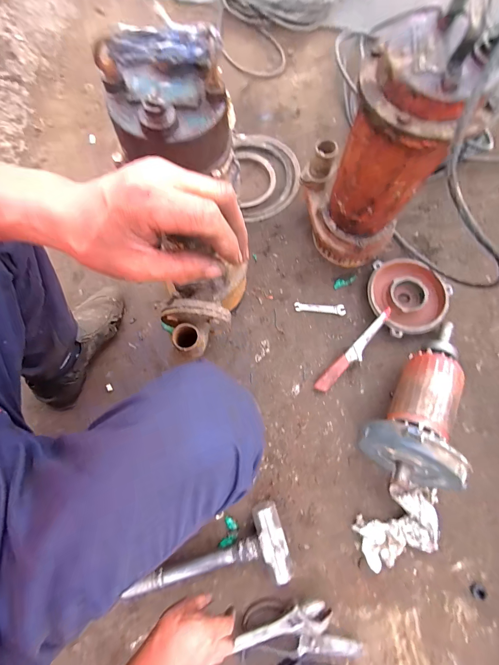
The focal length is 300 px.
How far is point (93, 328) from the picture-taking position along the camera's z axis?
64.4 cm

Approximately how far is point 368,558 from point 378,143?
71.1cm

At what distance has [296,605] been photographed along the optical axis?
0.543m

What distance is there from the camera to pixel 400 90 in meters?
0.372

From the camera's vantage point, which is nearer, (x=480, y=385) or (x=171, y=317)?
(x=171, y=317)

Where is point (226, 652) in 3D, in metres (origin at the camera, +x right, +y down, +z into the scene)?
(-0.035, 0.483, 0.456)

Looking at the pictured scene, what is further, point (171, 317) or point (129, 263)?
point (171, 317)

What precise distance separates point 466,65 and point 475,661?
945 mm

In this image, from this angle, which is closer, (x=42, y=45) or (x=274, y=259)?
(x=274, y=259)

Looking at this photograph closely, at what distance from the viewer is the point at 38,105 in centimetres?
88.4

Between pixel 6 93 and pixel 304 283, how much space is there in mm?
969

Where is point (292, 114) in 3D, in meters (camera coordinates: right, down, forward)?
(0.120, -0.605, 0.839)

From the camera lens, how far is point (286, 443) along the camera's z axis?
2.117 ft

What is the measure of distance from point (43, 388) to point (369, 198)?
0.720 meters

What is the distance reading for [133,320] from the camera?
2.357 feet

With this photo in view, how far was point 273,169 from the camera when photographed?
0.821m

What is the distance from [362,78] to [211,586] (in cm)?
87.4

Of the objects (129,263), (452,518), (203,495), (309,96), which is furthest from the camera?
(309,96)

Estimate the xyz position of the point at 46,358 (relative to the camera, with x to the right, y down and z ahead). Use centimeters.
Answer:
(-36.4, 4.7, 54.2)

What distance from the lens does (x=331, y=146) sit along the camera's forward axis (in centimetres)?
62.6

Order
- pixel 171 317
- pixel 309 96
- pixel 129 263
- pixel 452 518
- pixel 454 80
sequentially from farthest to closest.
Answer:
pixel 309 96
pixel 452 518
pixel 171 317
pixel 454 80
pixel 129 263

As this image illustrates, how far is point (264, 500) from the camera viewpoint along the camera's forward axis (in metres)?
0.612
